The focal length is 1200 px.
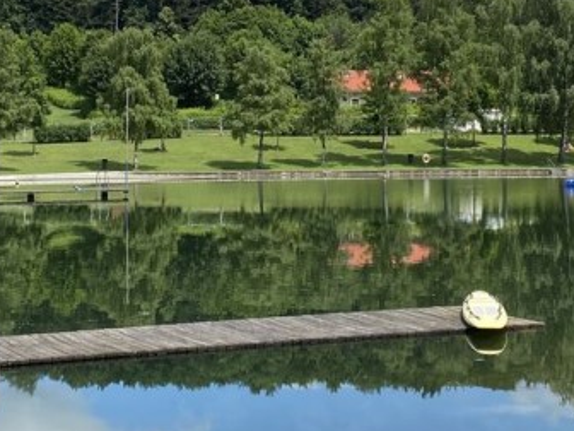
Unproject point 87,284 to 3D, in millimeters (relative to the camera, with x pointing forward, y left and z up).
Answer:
(26033, 4311, -1495)

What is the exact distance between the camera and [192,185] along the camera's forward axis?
60973 millimetres

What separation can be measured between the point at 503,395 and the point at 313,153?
6079 centimetres

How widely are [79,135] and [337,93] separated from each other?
17018 mm

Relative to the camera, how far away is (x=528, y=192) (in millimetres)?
57387

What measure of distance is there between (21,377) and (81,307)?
596 cm

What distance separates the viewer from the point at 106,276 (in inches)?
1077

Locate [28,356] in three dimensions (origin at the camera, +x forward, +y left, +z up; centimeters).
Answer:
(1651, 355, -193)

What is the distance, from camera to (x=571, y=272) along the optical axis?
2851 cm

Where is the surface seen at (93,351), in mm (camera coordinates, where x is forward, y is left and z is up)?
(17011, 2738, -1913)

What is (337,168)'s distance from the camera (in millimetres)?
71150

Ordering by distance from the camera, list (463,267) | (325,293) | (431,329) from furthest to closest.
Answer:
(463,267), (325,293), (431,329)

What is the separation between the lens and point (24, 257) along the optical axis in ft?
99.0

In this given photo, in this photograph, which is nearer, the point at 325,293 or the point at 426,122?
the point at 325,293

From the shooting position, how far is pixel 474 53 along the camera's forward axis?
76.5m

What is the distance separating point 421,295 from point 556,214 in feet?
70.4

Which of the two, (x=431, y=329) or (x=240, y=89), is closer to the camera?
(x=431, y=329)

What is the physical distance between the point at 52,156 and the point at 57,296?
47026 mm

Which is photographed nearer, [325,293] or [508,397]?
[508,397]

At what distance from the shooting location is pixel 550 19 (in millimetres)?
74485

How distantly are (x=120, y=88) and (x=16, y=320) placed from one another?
4574cm

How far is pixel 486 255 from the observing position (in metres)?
31.5

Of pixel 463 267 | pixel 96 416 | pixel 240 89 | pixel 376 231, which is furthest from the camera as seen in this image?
pixel 240 89
